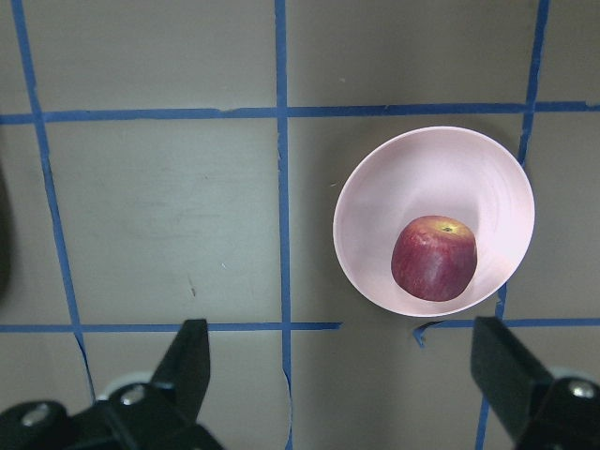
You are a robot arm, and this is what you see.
- To move the apple away from the middle of the image, do I slide it right or left?
1. left
2. right
- 2
- If you stood behind the camera looking the way it points, which hand would be on the side of the apple: right or left?
1. right
2. left
- 1
